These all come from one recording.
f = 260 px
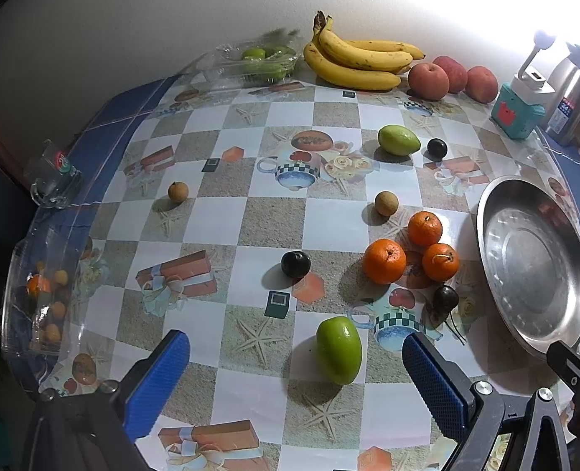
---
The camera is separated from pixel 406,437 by 16cm.
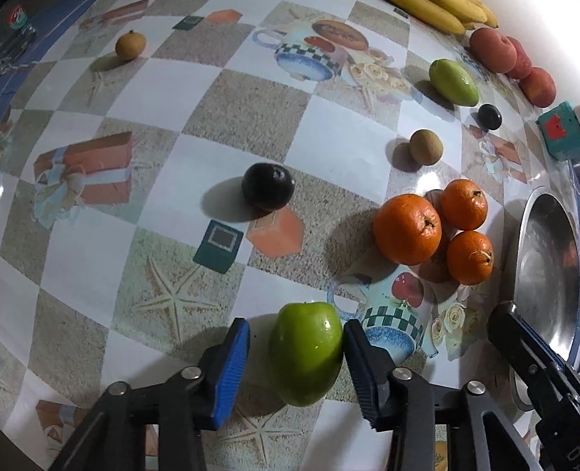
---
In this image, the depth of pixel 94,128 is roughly 13cm.
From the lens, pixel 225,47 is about 16cm away.
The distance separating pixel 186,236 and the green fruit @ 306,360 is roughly 9cm.
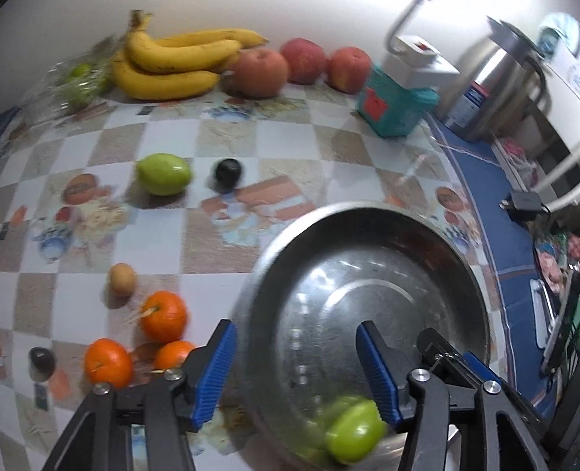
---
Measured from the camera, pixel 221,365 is 9cm away.
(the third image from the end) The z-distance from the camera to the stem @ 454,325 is 20cm.
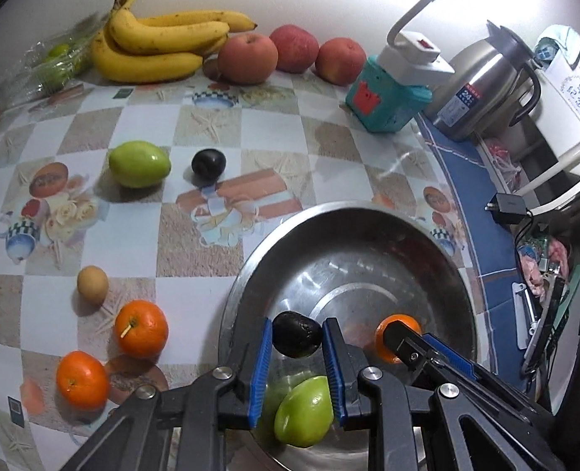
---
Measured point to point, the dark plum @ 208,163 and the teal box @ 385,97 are 22cm apart.
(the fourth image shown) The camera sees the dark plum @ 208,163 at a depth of 20cm.
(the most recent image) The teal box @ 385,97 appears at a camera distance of 26cm.
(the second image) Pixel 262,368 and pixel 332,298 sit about 6cm from each other.
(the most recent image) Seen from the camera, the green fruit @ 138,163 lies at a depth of 17cm.
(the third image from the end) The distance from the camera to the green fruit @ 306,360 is 10cm.
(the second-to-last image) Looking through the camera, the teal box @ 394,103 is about 27cm away.
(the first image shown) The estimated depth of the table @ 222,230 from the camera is 28cm.
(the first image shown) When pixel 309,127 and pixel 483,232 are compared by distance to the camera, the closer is pixel 483,232.
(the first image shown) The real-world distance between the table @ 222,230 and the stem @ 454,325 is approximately 26cm.
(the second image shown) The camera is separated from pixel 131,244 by 12cm.
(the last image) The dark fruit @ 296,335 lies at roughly 12cm from the camera.
